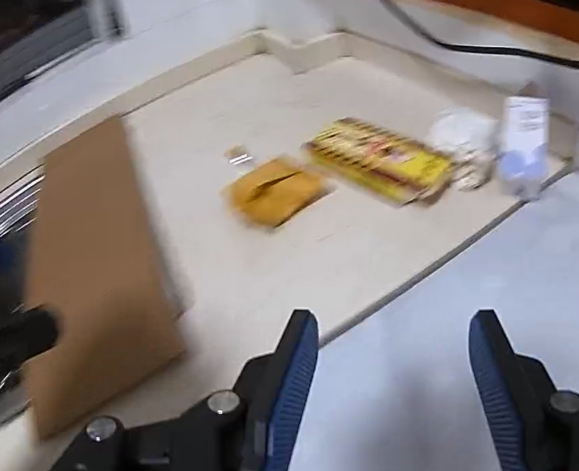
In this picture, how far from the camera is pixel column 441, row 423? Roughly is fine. approx. 21 cm
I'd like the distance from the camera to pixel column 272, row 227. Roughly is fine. approx. 36 cm
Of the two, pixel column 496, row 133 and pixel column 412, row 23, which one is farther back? pixel column 412, row 23
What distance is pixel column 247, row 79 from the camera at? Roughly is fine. approx. 62 cm
